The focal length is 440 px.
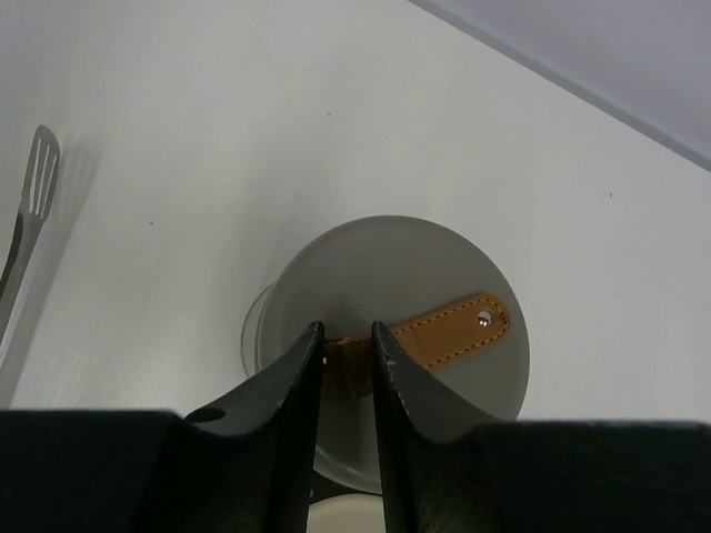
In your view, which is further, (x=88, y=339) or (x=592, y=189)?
(x=592, y=189)

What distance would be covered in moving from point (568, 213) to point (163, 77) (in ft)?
1.211

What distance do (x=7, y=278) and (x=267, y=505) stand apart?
0.951 feet

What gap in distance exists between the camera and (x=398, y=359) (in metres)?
0.110

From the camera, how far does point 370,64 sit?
371 mm

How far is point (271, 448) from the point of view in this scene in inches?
2.43

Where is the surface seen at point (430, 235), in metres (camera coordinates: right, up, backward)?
(0.030, 0.014, -0.175)

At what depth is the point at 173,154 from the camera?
1.015 feet

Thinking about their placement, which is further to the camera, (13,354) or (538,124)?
(538,124)

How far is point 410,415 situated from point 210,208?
0.272 meters

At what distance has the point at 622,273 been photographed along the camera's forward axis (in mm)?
427

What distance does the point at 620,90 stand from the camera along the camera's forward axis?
454 mm

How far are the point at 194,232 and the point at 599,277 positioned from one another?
1.203ft

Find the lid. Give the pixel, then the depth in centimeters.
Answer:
[400,267], 17.0 centimeters

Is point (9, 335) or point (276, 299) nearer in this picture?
point (276, 299)

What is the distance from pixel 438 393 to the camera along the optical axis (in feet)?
0.290

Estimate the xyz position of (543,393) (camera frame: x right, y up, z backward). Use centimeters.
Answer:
(16.5, -10.8, -37.8)

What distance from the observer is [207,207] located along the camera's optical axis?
31.2cm
